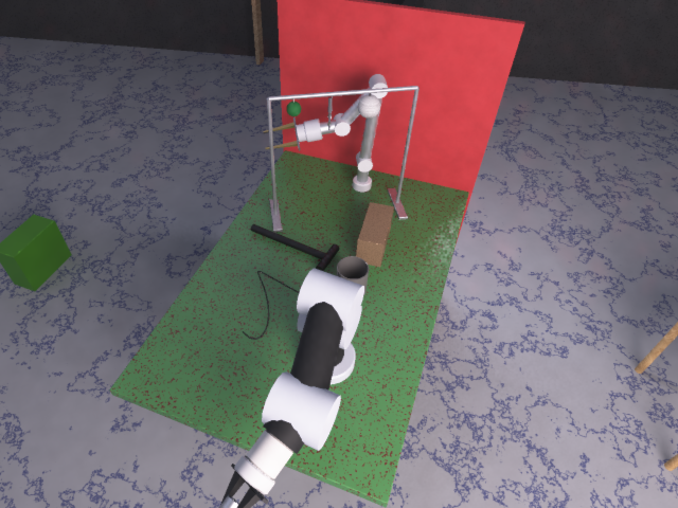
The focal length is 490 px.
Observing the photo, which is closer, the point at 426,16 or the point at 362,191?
the point at 426,16

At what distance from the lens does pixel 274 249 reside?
1.577 m

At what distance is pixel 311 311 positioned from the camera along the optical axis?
106.3cm

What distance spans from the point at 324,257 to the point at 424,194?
0.501 metres

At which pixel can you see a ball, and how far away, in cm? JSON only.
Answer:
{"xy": [369, 106], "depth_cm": 141.8}

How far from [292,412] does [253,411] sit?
320 mm

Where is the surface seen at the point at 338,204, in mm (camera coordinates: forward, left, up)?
(1742, 2, 174)

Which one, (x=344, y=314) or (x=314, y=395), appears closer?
(x=314, y=395)

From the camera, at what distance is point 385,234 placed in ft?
4.938

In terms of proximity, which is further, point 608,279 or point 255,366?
point 608,279

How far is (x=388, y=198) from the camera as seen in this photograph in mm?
1778

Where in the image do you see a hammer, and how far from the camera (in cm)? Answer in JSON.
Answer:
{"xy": [300, 247], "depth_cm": 155.7}

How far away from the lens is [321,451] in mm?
1136

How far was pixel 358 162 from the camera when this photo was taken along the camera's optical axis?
170.9cm

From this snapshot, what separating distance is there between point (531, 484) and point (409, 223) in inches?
38.12

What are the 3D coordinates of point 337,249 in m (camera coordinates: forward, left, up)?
(1.561, 0.005, 0.015)

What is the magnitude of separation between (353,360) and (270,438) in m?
0.400

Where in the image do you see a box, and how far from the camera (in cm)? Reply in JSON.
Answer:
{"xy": [374, 234], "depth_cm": 150.3}

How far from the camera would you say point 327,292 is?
106.7cm

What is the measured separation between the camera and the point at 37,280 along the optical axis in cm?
214.8
